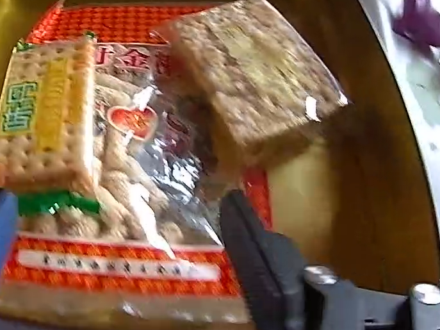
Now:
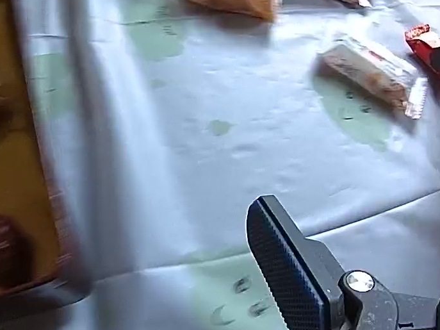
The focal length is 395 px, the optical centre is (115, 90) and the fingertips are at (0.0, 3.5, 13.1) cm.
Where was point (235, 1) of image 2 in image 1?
out of view
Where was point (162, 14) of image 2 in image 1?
[432, 83]
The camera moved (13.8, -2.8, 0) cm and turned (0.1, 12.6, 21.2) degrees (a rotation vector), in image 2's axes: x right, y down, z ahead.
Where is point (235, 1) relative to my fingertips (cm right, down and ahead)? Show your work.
Match in image 1: out of view, so can't triangulate
Depth ≈ 26.4 cm
Right of the camera ≈ 8.4 cm
Down from the camera ≈ -6.3 cm
Offset = (right, down, depth) - fingertips = (8.4, -6.3, 26.4) - (0.0, 3.5, 13.1) = (8.4, -9.8, 13.3) cm
Would closing now pinch that exact spot? no
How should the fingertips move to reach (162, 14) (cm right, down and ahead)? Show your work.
Match in image 1: (432, 83)
Lens distortion: too large to triangulate
Depth ≈ 27.8 cm
Right of the camera = (x - centre x) × depth / focal length = (162 - 115) × 27.8 / 395 = 3.3 cm
Down from the camera = (y - centre y) × depth / focal length = (14 - 90) × 27.8 / 395 = -5.3 cm
Offset = (right, down, depth) - fingertips = (3.3, -5.3, 27.8) - (0.0, 3.5, 13.1) = (3.3, -8.8, 14.7) cm
Would closing now pinch that exact spot? no
